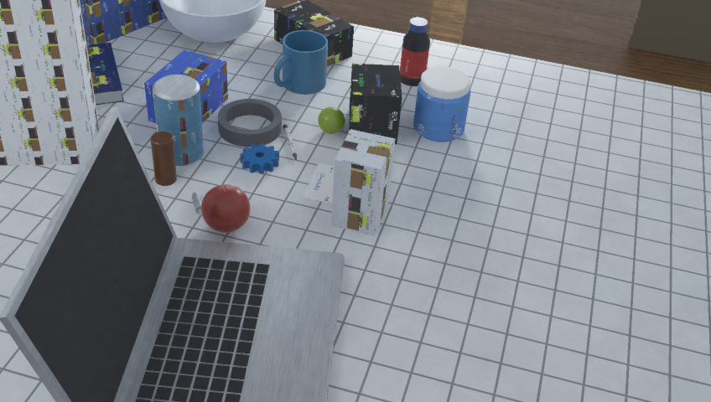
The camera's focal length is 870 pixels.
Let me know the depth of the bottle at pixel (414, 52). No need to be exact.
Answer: ~5 ft
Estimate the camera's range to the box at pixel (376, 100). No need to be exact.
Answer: ~4 ft
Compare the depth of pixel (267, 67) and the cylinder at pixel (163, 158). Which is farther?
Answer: pixel (267, 67)
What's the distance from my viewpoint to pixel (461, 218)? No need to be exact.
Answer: ~4 ft
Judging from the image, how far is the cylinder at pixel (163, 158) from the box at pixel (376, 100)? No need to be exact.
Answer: ~1 ft
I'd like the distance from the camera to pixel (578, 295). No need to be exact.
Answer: ~4 ft
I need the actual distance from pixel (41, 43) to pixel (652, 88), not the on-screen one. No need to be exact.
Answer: ~3 ft
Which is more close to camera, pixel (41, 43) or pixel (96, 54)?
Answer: pixel (41, 43)
